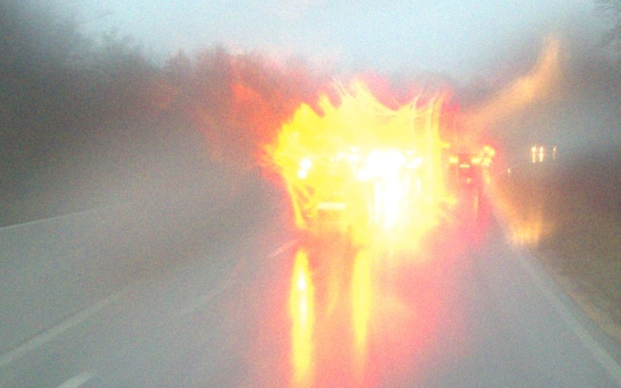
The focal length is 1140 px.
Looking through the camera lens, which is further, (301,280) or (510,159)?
(510,159)

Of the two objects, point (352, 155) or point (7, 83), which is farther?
point (7, 83)

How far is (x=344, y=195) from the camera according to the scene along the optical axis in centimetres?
2100

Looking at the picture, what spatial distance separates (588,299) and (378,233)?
8704 mm

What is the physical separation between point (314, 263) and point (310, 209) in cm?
97

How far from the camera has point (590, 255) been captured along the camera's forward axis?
1744 centimetres

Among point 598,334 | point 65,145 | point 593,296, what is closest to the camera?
point 598,334

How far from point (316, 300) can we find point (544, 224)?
20.7 feet

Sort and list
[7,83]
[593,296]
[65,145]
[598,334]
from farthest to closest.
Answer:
1. [65,145]
2. [7,83]
3. [593,296]
4. [598,334]

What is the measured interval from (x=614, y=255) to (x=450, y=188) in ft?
130

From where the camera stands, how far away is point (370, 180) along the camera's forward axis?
20.9 meters

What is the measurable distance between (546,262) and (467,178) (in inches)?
1580

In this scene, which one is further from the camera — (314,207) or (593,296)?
(314,207)

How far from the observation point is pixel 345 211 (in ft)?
68.9

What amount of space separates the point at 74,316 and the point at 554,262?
8.48 meters

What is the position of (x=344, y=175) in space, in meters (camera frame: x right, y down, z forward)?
(0.64, -0.33, 20.92)

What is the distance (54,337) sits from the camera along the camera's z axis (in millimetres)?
9668

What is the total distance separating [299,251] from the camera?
21.0 meters

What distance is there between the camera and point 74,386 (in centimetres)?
757

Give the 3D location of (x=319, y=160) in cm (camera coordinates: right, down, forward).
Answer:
(17, -59, 2116)

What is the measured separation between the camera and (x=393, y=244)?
69.0ft

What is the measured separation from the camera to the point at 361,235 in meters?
21.0

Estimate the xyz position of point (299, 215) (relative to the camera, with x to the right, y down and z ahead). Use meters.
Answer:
(-0.20, 0.37, 21.04)
